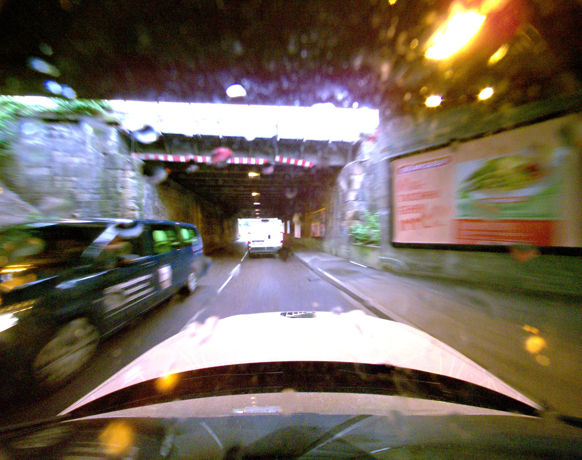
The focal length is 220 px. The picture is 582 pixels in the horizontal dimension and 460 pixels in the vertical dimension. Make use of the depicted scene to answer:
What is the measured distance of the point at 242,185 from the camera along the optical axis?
14453mm

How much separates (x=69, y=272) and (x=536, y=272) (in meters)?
8.01

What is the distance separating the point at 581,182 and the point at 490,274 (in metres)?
2.35

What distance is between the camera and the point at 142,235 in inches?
148

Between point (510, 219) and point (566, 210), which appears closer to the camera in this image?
point (566, 210)

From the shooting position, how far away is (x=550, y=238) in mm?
4480

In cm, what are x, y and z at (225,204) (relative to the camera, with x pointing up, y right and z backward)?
(274, -776, -2441)

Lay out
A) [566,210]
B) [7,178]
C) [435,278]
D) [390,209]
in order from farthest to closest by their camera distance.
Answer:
[7,178]
[390,209]
[435,278]
[566,210]

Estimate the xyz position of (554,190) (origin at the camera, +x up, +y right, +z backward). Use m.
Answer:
(0.77, 5.31, -4.45)

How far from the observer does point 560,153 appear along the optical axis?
4387 mm

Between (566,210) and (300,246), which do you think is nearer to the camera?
(566,210)

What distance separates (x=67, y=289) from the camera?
233 centimetres

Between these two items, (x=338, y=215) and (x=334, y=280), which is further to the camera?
(x=338, y=215)

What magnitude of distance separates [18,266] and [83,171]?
8.06m

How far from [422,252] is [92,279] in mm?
7141

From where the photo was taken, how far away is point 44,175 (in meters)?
7.98

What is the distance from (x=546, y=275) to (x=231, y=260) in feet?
37.9

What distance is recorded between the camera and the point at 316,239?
15336 mm

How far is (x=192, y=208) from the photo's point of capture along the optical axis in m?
15.4

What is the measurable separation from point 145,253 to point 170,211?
9.01m

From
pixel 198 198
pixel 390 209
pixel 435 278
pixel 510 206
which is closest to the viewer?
pixel 510 206

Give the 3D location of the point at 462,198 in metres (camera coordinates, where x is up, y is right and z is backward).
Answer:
(0.76, 4.28, -5.57)

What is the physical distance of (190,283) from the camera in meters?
5.35
